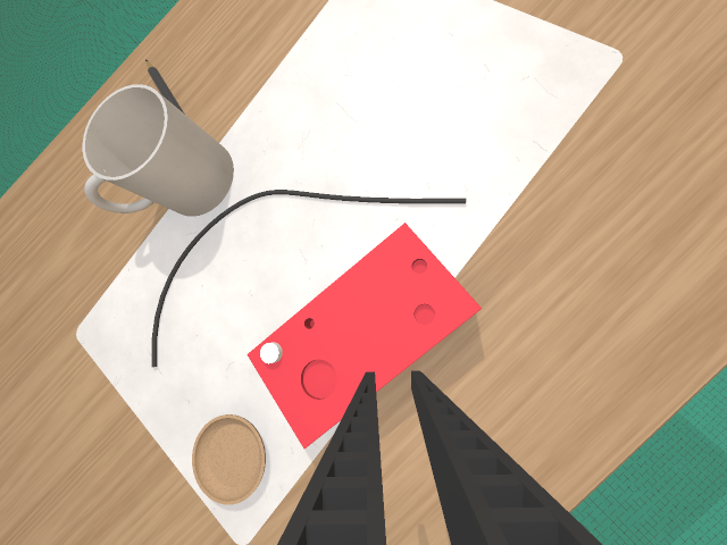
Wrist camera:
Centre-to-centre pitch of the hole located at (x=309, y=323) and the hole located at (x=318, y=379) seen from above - 4.4 centimetres
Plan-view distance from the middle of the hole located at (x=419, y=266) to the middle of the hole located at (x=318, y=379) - 11.7 centimetres
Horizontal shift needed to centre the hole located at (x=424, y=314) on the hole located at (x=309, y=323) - 9.2 centimetres
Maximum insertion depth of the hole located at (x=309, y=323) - 1.3 centimetres
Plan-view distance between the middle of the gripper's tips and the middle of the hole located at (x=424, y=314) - 3.6 centimetres
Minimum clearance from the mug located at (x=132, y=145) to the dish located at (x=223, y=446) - 21.2 centimetres
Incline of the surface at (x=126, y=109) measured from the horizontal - 90 deg
